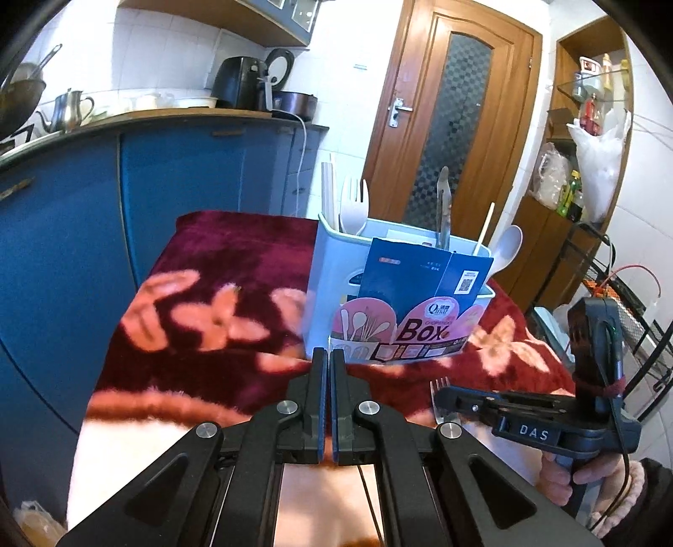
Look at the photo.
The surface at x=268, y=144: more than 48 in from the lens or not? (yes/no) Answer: No
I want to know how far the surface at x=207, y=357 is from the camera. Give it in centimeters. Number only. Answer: 19.9
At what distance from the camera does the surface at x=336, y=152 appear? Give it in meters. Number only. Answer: 1.383
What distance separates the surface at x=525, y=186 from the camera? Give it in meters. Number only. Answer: 1.055
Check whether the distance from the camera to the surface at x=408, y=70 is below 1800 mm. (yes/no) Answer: Yes
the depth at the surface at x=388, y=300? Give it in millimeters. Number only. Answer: 194
